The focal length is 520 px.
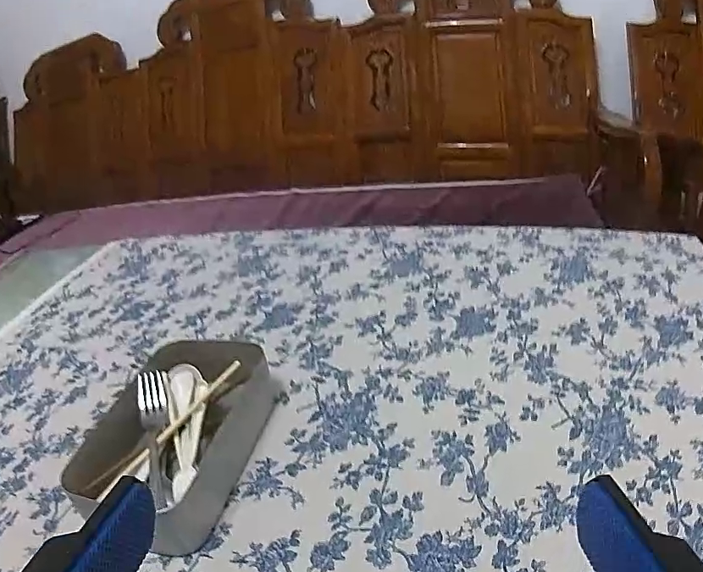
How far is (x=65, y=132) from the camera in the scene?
67.43 inches

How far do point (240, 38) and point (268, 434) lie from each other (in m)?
1.38

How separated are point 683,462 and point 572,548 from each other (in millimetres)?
134

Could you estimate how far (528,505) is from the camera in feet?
1.13

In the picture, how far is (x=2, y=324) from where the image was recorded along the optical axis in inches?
28.87

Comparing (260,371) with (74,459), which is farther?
(260,371)

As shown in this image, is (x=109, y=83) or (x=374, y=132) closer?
(x=374, y=132)

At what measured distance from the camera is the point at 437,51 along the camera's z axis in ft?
4.36

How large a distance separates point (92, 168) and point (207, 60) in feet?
1.95

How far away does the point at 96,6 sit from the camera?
5.057 feet

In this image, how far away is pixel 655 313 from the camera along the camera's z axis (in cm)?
53.8

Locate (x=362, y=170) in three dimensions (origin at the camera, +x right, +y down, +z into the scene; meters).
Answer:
(0.031, -0.328, 1.461)

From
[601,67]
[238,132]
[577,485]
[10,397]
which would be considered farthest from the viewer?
[238,132]

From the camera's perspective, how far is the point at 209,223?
134.1cm

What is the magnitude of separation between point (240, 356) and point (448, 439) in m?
0.21

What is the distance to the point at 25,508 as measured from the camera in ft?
1.26

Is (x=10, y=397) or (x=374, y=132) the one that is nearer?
(x=10, y=397)

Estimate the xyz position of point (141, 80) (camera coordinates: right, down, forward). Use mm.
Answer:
(-714, -712, 1586)

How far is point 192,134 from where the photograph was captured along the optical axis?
158.1 cm

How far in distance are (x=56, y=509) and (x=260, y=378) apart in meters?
0.23

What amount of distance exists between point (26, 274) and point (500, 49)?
1276 millimetres

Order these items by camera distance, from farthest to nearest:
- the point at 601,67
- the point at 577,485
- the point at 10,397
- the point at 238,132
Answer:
the point at 238,132 > the point at 601,67 > the point at 10,397 > the point at 577,485

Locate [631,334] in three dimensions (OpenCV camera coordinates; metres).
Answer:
(0.304, 0.047, 0.508)
